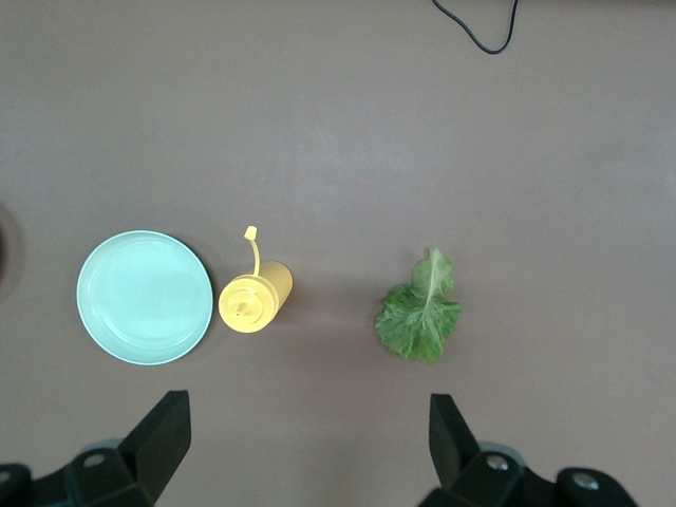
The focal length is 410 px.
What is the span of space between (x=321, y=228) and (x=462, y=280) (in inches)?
8.77

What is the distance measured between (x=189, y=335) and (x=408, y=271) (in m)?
0.337

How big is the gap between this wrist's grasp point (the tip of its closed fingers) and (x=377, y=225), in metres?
0.455

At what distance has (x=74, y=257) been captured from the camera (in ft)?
1.996

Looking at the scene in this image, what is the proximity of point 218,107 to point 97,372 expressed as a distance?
1.455ft

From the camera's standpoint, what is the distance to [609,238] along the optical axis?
1.974 ft

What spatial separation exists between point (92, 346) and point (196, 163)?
12.82 inches

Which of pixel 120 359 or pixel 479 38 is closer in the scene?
pixel 479 38

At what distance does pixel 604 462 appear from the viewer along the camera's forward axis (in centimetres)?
63.6

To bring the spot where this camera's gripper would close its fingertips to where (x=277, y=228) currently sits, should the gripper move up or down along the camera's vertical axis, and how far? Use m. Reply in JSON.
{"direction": "up", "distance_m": 0.099}

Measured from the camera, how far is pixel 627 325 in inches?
24.20

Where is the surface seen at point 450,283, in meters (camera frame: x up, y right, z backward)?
(-0.041, 0.160, -0.598)

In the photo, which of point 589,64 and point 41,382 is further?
point 41,382

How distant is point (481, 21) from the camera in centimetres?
57.2

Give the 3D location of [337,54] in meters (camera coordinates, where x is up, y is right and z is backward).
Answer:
(0.286, -0.005, -0.578)

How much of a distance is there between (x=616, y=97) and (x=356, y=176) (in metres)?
0.390

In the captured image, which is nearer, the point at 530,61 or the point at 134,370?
the point at 530,61

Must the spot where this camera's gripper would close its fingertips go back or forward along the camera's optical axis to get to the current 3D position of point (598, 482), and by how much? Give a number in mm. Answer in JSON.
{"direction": "back", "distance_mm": 70}

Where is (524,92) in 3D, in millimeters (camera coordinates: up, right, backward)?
(234, 263, -582)

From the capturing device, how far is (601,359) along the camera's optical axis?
24.40 inches

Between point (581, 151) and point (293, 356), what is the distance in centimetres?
52.2

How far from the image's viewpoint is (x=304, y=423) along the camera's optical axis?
0.632 m

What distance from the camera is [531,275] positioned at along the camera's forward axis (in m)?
0.608

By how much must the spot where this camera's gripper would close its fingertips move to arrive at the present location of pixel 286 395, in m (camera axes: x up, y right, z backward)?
(-0.156, -0.072, -0.464)

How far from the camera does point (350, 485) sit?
2.106 feet
